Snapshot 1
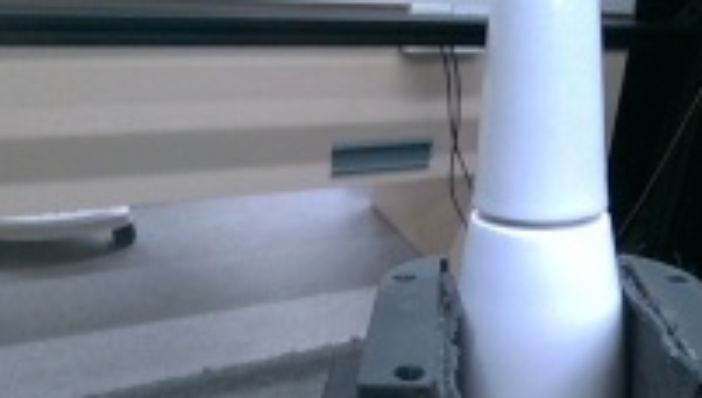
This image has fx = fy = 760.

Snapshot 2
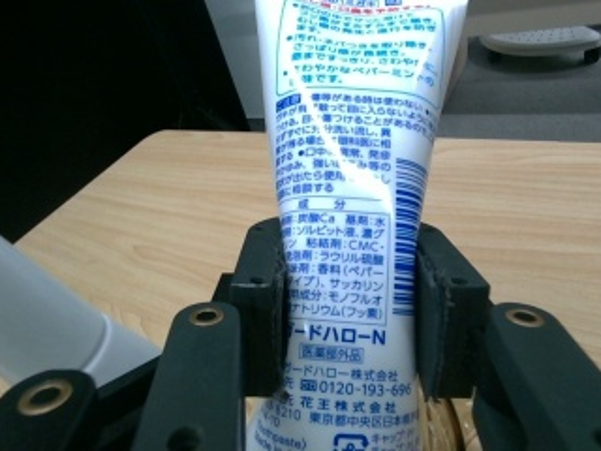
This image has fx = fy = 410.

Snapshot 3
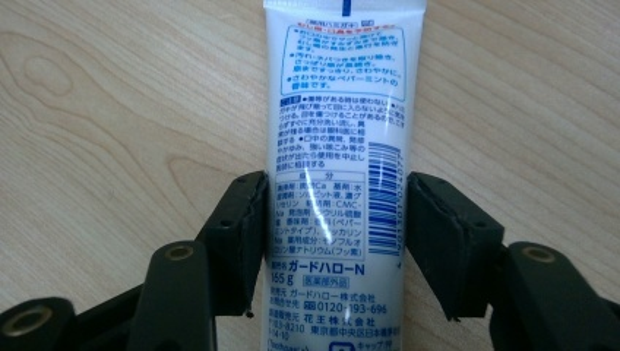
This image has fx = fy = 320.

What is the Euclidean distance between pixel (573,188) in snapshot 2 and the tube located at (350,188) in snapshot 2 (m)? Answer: 0.24 m
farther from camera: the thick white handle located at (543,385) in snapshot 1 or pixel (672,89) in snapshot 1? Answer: pixel (672,89) in snapshot 1
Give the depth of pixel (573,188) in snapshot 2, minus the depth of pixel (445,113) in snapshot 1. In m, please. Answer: -1.22 m
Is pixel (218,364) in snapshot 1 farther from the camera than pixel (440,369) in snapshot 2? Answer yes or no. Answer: yes
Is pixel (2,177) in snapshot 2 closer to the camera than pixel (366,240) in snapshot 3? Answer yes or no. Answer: no
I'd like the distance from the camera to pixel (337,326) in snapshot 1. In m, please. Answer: 1.56 m
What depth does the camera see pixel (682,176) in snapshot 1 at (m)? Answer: 1.25 m
